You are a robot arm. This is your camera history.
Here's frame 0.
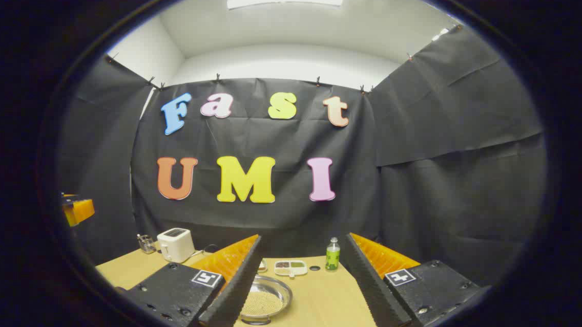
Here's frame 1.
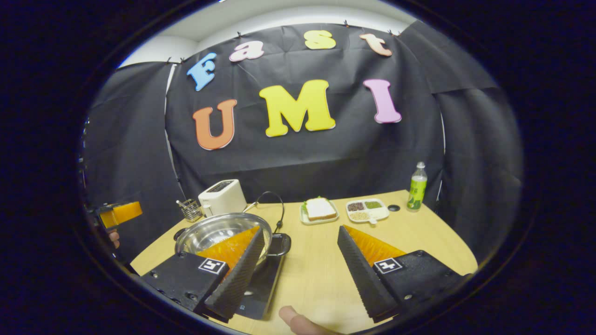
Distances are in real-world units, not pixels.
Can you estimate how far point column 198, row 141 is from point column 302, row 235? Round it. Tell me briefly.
Around 85 centimeters.
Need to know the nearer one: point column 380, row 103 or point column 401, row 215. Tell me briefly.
Point column 401, row 215, by the look of it.
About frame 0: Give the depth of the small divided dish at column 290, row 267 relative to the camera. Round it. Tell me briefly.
Roughly 66 centimeters.
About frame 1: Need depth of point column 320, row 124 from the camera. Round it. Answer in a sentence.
Its depth is about 74 centimeters.
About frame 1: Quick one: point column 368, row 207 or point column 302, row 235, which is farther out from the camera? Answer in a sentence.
Point column 368, row 207 is further away.
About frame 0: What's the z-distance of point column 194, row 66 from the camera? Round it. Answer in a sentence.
I'd say 148 centimeters.
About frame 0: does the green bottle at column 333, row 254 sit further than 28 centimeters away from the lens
yep
